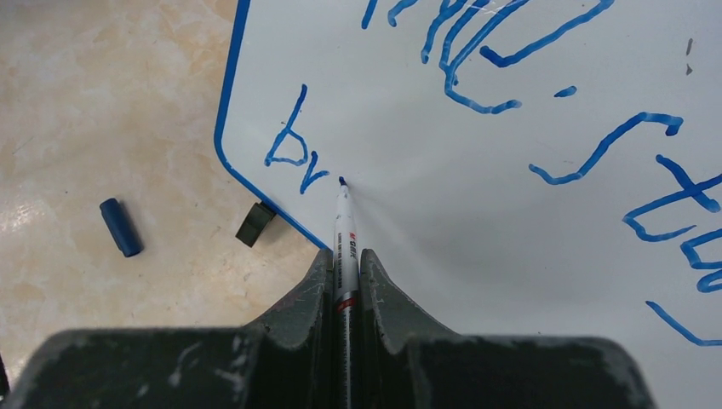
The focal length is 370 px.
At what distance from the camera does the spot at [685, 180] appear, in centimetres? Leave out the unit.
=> 12.2
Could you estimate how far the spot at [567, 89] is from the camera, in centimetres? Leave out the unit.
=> 12.5
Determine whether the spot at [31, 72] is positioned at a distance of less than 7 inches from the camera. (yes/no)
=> No
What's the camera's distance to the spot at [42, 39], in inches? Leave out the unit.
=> 10.9
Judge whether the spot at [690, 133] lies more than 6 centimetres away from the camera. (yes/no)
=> Yes
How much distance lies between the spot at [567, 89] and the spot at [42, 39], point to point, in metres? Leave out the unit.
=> 0.358
